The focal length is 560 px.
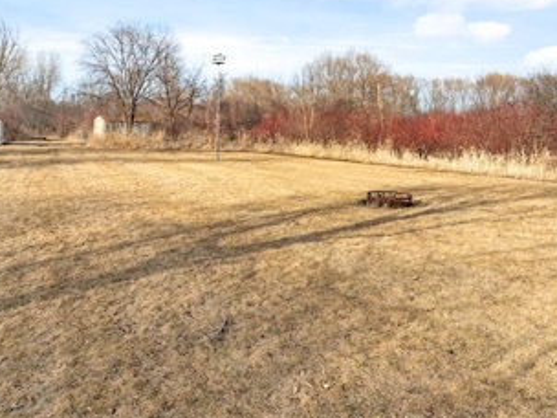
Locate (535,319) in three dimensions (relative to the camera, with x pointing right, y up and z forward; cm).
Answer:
(199, -84, 444)

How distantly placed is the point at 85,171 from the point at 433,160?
11618 millimetres

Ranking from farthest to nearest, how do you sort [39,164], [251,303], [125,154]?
[125,154]
[39,164]
[251,303]

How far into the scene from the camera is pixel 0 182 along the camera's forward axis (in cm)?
1334

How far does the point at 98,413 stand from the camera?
10.1 feet

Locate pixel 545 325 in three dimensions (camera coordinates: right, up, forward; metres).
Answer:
(2.01, -0.86, 4.34)

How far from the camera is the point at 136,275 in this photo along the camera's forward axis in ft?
17.8

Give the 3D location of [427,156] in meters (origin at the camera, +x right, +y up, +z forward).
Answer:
(5.59, 2.01, 20.81)

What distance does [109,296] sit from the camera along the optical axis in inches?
192

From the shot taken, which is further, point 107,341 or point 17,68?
point 17,68

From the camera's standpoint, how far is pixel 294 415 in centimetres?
312

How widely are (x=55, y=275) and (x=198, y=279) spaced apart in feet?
4.46

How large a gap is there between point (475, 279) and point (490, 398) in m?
2.25

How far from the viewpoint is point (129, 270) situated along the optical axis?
5.60 meters

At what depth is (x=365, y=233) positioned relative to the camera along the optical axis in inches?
292

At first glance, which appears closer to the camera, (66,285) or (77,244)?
(66,285)

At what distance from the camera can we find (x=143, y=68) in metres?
38.4

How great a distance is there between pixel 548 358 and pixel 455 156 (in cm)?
1659

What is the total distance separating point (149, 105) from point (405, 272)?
34614 mm

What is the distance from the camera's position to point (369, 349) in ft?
12.9

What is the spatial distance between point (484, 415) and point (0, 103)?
70.2 metres

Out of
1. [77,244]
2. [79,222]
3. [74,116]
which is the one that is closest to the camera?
[77,244]

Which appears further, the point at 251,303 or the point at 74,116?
the point at 74,116
